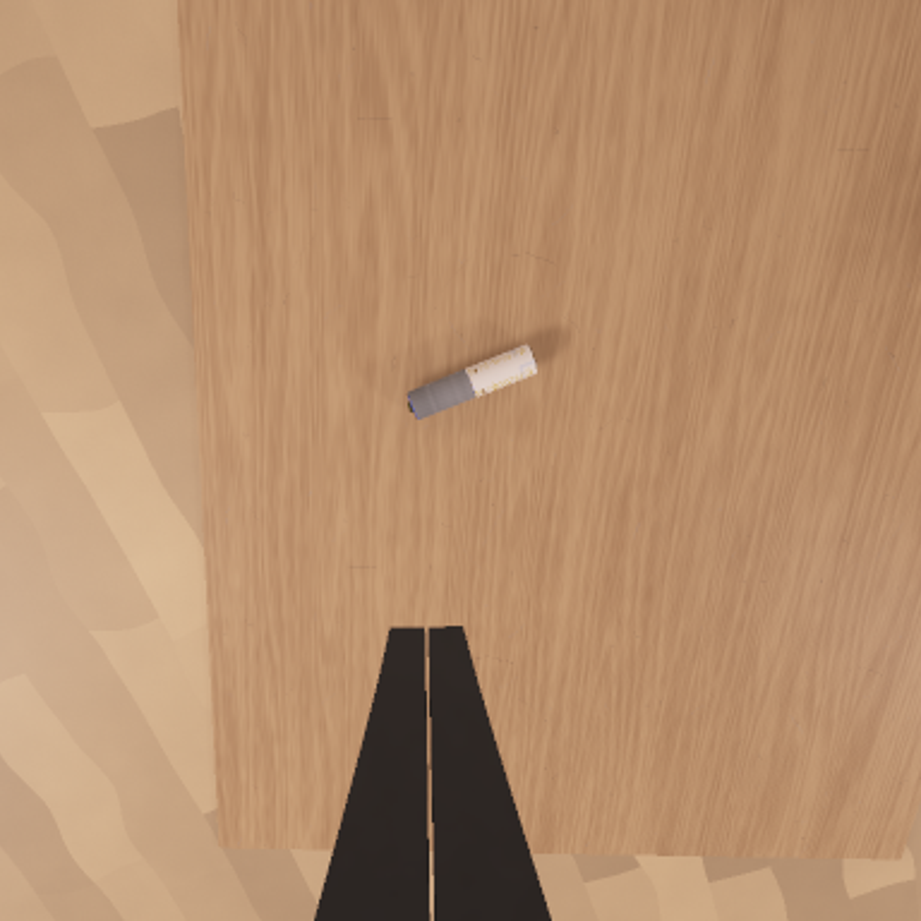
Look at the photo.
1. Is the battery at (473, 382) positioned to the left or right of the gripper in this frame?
right
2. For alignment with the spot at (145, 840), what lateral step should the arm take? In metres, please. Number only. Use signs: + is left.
+0.122
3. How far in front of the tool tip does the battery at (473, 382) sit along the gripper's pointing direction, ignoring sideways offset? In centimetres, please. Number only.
9.9
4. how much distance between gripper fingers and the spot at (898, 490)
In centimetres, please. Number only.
21.1
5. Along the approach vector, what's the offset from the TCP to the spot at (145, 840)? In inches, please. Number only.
4.1
